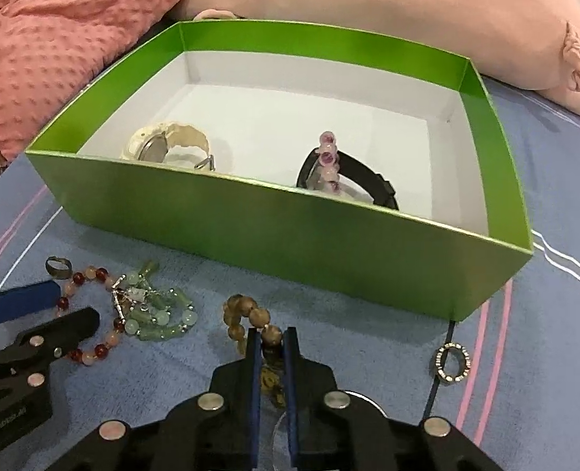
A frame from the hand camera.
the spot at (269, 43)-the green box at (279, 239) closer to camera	green box at (279, 239)
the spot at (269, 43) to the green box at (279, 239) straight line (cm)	20.9
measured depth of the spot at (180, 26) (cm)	25.6
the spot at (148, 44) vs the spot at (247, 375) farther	spot at (148, 44)
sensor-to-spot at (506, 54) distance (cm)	29.0
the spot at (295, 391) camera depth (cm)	8.3
